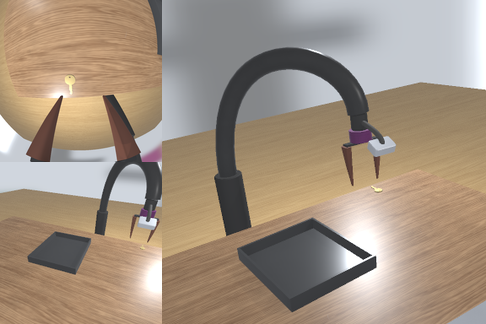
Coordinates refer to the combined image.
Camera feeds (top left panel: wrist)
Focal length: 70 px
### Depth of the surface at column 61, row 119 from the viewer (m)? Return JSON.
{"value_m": 1.354}

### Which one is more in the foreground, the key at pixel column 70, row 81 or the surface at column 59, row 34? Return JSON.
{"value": "surface at column 59, row 34"}

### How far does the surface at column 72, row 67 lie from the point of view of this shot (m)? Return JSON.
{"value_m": 0.142}

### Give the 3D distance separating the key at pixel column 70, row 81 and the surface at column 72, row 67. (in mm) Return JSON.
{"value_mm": 31}

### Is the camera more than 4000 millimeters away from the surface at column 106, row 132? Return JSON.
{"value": false}

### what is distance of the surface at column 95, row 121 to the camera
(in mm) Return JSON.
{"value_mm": 1375}

